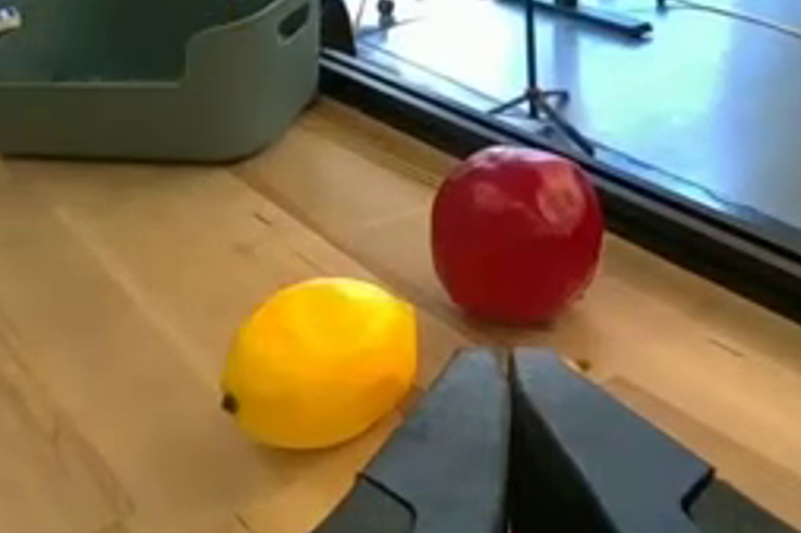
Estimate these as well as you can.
In this photo, the way the red fruit at (x=518, y=228) must go, left or right, to reach the yellow fruit at (x=323, y=354) is left.
Along the image's vertical axis, the red fruit at (x=518, y=228) is displaced from the yellow fruit at (x=323, y=354) in this direction: up.
